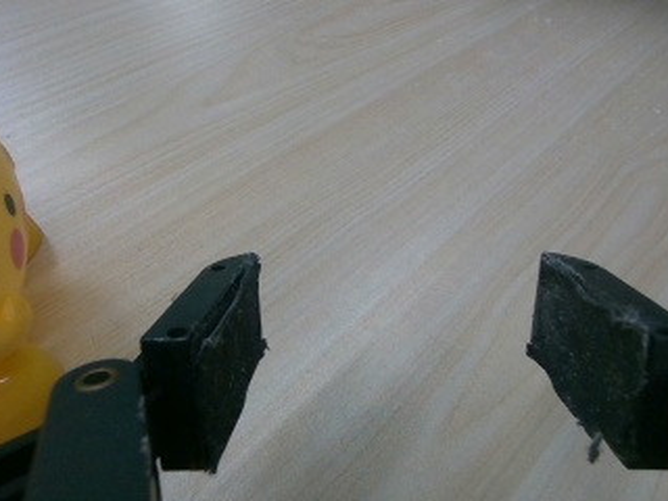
Judging from the image, how far is the spot at x=178, y=418 from the spot at x=437, y=476? I need it in centimetres. A rough figure will do. Answer in JSON. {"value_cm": 8}
Judging from the image, how far is the spot at x=502, y=176 from the spot at x=487, y=451? I need it in centimetres. A rough figure will do. Answer in JSON. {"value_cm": 12}
Judging from the image, how far is the spot at x=531, y=168 from the spot at x=266, y=291? I need it in centimetres. A rough figure will do. Answer in JSON. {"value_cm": 13}
